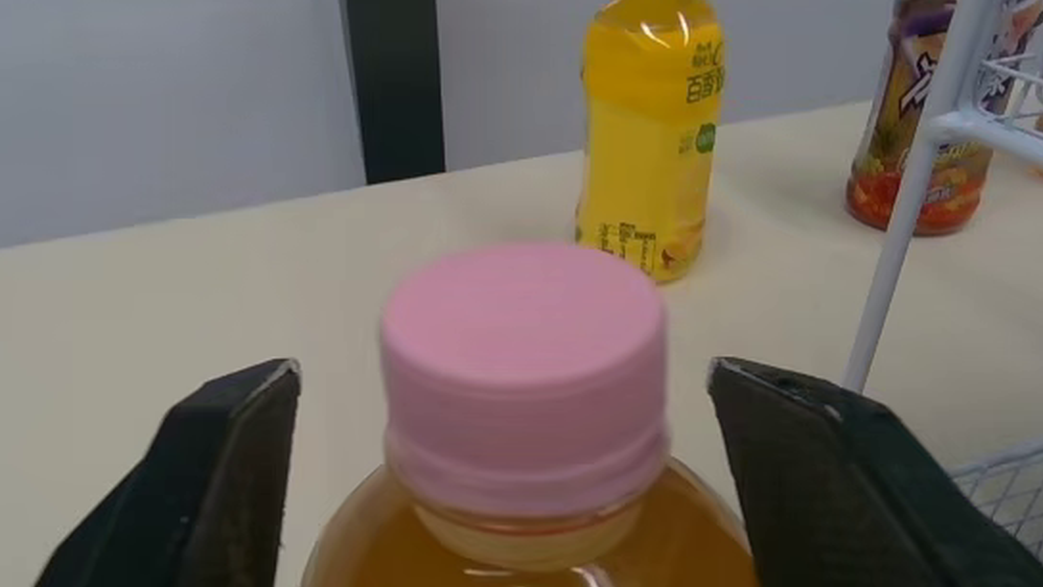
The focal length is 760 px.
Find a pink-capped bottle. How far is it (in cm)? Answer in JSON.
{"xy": [530, 426], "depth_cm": 6.9}
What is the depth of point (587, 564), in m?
0.080
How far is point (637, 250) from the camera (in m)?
0.355
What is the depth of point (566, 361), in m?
0.067
